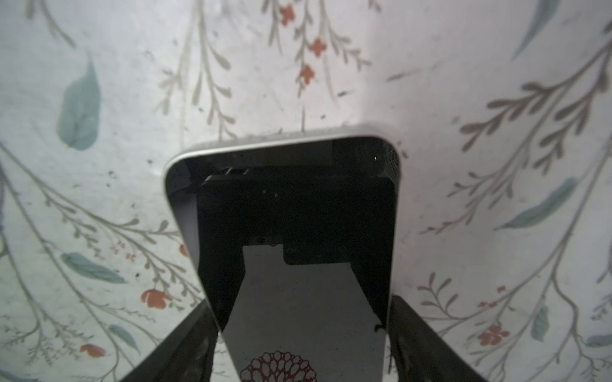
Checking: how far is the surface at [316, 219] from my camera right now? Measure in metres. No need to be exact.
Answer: 0.08
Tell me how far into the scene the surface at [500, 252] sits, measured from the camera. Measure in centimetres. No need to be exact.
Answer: 9
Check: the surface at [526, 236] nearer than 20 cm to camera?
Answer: Yes
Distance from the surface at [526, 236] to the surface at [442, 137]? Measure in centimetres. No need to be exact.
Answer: 6
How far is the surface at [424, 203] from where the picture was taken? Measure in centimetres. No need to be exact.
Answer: 8
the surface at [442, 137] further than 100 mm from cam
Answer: No
